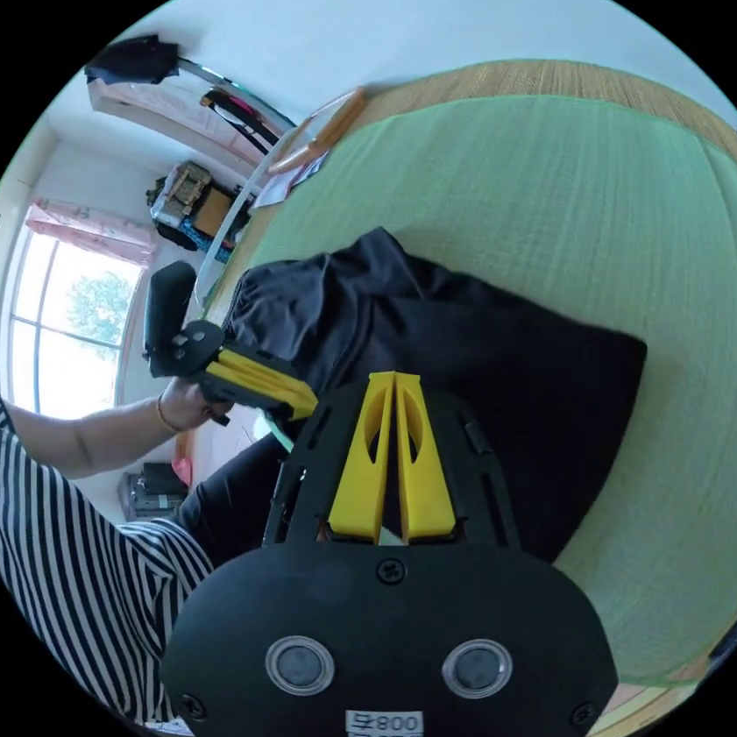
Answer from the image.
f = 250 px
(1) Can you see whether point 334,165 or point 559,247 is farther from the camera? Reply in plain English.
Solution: Out of point 334,165 and point 559,247, the one further from the camera is point 334,165.
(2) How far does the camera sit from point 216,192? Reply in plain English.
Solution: The distance between the lens and point 216,192 is 2274 millimeters.
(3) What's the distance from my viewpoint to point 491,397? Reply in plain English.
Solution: From the lens, point 491,397 is about 247 millimeters away.
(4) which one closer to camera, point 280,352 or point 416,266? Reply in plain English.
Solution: Of point 280,352 and point 416,266, nearest the camera position is point 416,266.
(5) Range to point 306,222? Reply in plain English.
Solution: Measured from the camera, point 306,222 is 664 millimeters away.
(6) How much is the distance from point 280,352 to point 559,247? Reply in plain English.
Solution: In the real scene, point 280,352 and point 559,247 are separated by 519 millimeters, point to point.
